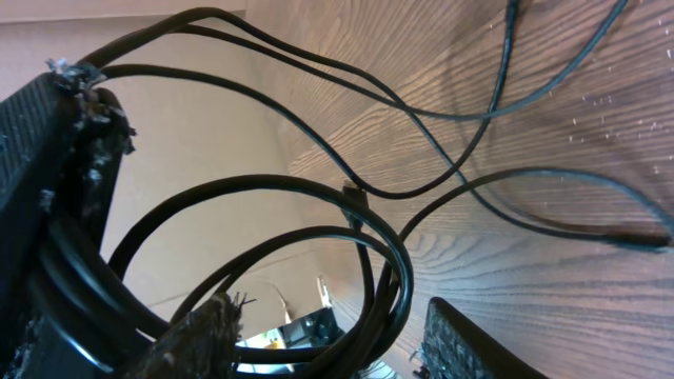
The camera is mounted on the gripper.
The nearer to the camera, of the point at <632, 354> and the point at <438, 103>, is the point at <632, 354>.
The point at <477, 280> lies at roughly 334 mm from the camera.
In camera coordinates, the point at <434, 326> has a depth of 86 mm.
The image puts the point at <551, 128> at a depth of 223 mm.
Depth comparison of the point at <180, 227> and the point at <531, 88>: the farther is the point at <180, 227>.
